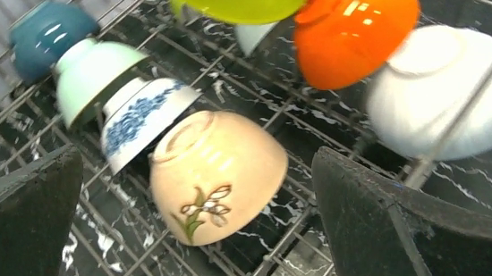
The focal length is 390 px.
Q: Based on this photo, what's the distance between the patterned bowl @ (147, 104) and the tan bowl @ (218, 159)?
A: ~9.8 cm
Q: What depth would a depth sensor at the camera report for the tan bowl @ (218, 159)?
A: Its depth is about 27.7 cm.
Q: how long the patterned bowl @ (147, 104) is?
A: It's about 9.3 cm long.
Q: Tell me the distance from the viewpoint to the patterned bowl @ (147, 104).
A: It's 34.3 cm away.
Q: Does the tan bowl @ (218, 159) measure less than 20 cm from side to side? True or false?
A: True
